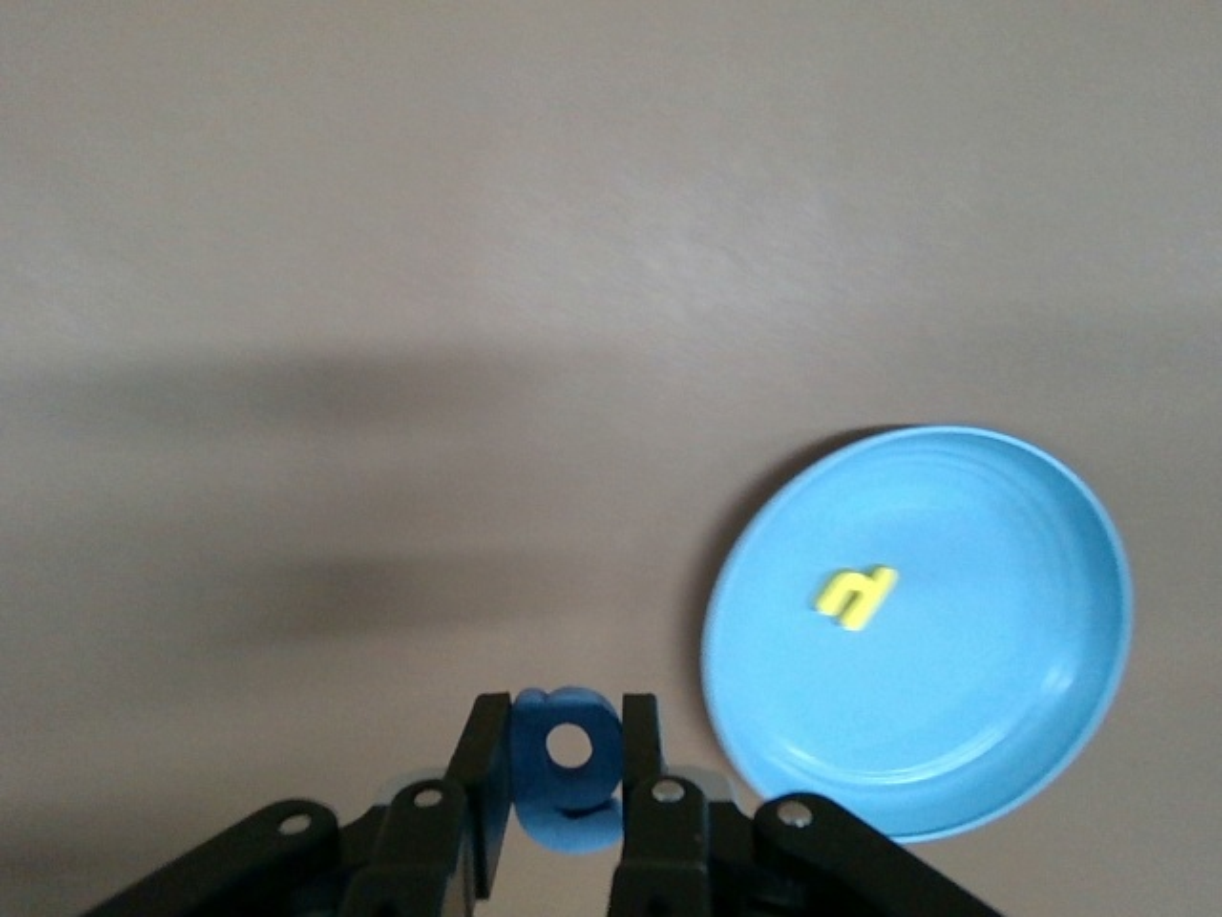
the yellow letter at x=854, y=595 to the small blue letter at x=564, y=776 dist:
22.1 centimetres.
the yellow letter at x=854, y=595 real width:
2.6 centimetres.
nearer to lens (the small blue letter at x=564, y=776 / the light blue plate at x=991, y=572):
The small blue letter.
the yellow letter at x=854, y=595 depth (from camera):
33.7 centimetres.
